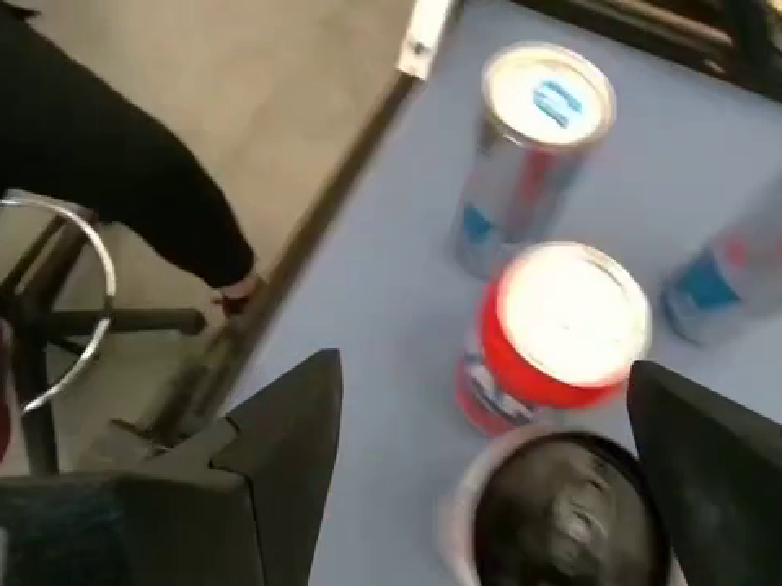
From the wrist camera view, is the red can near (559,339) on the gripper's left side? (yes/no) No
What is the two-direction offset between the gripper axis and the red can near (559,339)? Right: 0.029 m, then down: 0.024 m
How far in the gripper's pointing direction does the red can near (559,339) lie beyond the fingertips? 0.072 m
